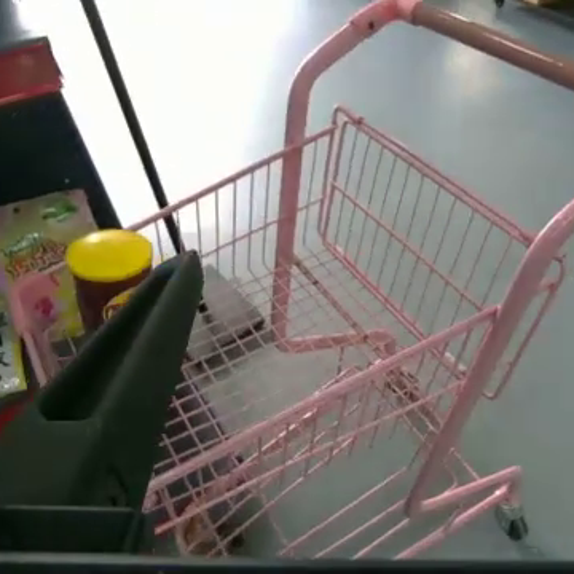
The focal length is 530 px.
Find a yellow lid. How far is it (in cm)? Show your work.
Pixel: (109, 255)
Endpoints: (66, 255), (150, 255)
Size in pixels = 150 - 66 = 84 px
Real size ≈ 7.0 cm
Depth = focal length * real size / size in pixels = 530 * 7.0 / 84 = 44.2 cm
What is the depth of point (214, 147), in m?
2.136
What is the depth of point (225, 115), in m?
2.300
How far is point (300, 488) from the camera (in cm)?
107.7
